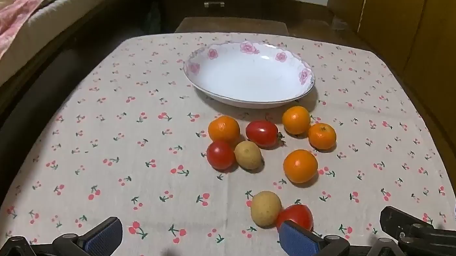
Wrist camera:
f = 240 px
Operator: Suppose two grippers wait at opposite side edges of the image. Which one, left or right, has the longer reach to the orange fruit seen at <300, 165>?
Robot: left
Operator: Looking through the back of a transparency of this image, is the orange fruit seen at <300, 165> on the right or left of the red tomato seen at <220, 156>?
Robot: left
